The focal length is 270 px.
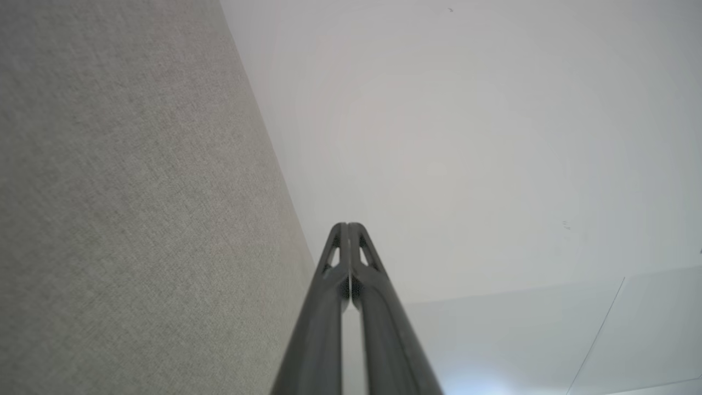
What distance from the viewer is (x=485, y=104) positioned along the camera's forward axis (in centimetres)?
51.2

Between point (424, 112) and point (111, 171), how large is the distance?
1.648 ft

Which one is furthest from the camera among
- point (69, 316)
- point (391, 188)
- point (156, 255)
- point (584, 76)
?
point (391, 188)

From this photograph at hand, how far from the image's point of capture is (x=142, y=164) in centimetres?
17.1

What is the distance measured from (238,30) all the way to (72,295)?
498 mm

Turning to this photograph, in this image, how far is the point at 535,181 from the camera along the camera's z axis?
570 mm

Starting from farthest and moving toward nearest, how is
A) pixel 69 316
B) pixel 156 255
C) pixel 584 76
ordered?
1. pixel 584 76
2. pixel 156 255
3. pixel 69 316

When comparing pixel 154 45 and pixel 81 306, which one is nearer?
pixel 81 306

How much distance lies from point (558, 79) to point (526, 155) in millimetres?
151

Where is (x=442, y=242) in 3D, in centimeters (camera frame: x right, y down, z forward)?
(24.1, 14.0, 68.9)

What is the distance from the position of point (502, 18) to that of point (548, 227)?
18.57 inches

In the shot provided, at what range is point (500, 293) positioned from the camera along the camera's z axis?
28.85 inches

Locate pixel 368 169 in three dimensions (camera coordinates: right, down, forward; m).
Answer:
(0.043, -0.042, 0.614)

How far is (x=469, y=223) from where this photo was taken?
65.4 cm

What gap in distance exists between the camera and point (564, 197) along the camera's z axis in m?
0.57

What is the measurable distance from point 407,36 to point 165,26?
38.5 centimetres

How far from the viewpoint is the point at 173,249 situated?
0.18 meters

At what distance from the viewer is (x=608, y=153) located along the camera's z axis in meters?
0.51

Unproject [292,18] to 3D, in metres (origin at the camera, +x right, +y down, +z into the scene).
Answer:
(-0.102, -0.302, 0.470)

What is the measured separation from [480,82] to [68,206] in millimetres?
571

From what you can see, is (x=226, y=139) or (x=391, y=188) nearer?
(x=226, y=139)

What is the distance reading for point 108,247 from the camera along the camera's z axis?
0.469 feet

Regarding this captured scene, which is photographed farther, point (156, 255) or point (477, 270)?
point (477, 270)
